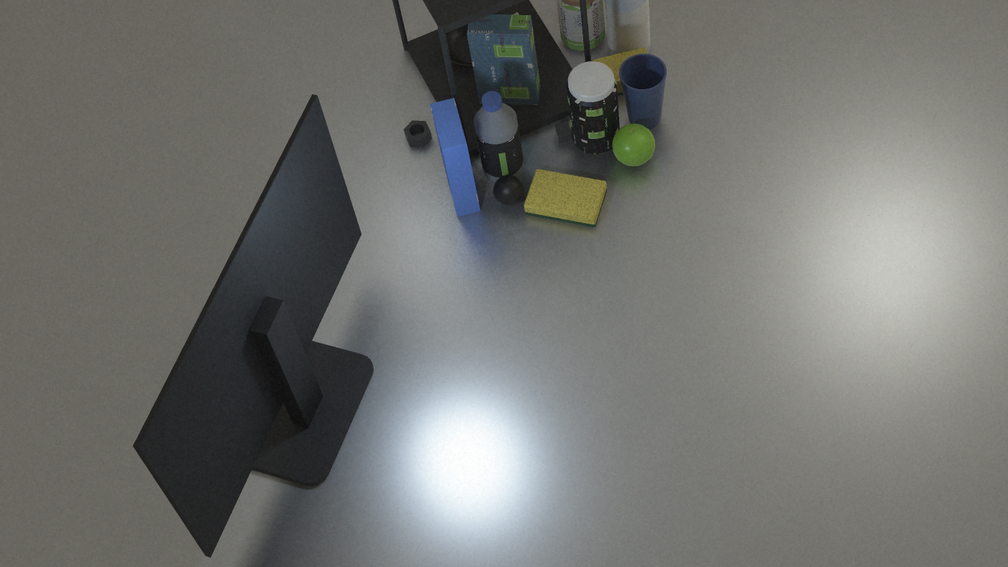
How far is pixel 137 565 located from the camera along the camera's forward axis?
7.546ft

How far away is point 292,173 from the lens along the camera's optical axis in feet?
7.126

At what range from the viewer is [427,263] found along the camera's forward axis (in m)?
2.519

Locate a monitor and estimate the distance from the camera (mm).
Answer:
(260, 347), 2190 mm

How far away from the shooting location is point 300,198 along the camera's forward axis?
221.8 centimetres

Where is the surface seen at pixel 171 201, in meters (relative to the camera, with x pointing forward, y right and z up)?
(2.633, -0.535, 0.132)

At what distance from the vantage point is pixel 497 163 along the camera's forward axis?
2541mm

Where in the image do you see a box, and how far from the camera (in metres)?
(505, 57), 2.546 metres

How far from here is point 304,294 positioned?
231.4 cm

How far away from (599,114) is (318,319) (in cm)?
53.2

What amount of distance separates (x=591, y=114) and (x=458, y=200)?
24.3cm

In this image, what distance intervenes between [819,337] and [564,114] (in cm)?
56.3

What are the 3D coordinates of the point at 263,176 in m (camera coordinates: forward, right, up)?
(2.640, -0.388, 0.172)

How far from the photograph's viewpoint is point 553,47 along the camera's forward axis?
106.30 inches

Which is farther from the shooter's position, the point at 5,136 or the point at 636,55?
the point at 5,136

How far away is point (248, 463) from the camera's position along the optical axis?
2.265m

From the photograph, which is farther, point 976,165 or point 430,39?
point 430,39

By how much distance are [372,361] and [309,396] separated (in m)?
0.127

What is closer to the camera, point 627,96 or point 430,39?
point 627,96
